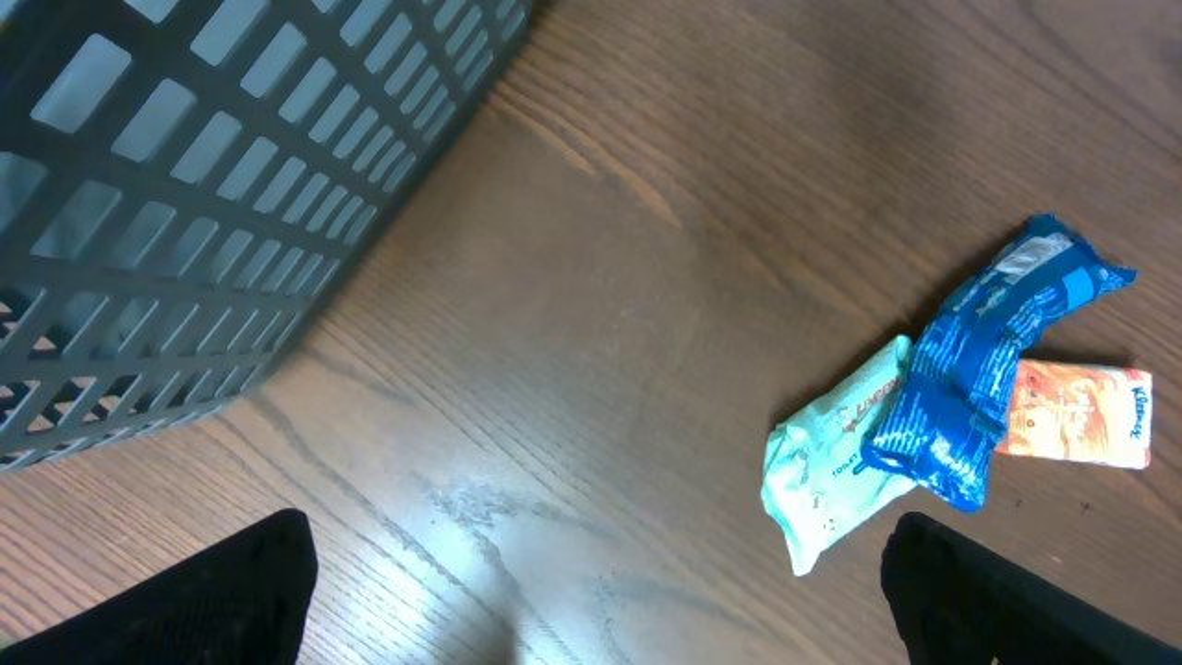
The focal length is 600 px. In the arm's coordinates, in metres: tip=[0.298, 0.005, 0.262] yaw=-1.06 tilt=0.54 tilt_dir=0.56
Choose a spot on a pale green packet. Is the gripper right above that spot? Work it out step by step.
Pale green packet: at (822, 492)
Going straight down, the gripper lands at: (605, 428)
Offset right in the image ≈ 0.119 m
Offset up in the image ≈ -0.031 m
Image right, in the arm's axes = (cos(yaw), sin(yaw)) = (cos(-1.06), sin(-1.06)) = (0.489, -0.872)
Image up, in the arm's axes = (-sin(yaw), cos(yaw)) = (0.872, 0.489)
Move = offset right × image right + offset up × image up = 0.119 × (0.489, -0.872) + (-0.031) × (0.872, 0.489) = (0.031, -0.119) m
Target = tip + move = (0.298, 0.005) + (0.031, -0.119) = (0.329, -0.114) m
Distance to move = √(0.031² + (-0.119)²) = 0.123 m
Lined up (within 0.02 m)? 0.123 ≥ 0.02, so no
